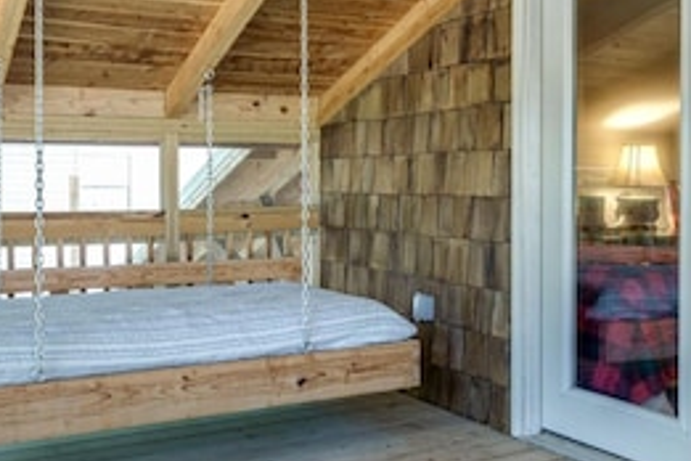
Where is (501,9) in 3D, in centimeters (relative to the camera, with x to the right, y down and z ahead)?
(72, -103, 396)

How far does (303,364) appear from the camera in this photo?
335cm

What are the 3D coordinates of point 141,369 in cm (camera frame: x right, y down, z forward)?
(-73, 50, 307)

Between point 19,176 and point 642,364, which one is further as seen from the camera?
point 19,176

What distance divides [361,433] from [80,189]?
2.70 metres

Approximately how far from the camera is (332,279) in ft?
18.1

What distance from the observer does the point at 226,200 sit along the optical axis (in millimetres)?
5827

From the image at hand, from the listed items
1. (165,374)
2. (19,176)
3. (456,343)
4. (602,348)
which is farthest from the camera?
(19,176)

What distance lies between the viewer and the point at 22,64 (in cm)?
445

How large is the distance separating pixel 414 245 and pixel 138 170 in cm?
187

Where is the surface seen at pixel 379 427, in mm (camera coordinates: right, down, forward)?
(157, 921, 4054)

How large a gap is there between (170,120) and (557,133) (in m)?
2.37

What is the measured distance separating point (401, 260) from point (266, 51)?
1409 mm

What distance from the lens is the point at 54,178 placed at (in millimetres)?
5539

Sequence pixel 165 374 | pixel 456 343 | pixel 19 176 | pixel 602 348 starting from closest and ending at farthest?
pixel 165 374 → pixel 602 348 → pixel 456 343 → pixel 19 176

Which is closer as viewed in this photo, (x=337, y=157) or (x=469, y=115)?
(x=469, y=115)

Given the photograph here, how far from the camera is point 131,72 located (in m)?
4.73

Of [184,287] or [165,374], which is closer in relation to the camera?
[165,374]

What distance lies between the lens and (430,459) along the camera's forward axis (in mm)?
3599

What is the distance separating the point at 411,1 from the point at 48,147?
2.32m

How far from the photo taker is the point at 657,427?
11.0 feet

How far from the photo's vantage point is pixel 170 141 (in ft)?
16.6

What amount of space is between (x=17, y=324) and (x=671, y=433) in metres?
2.51
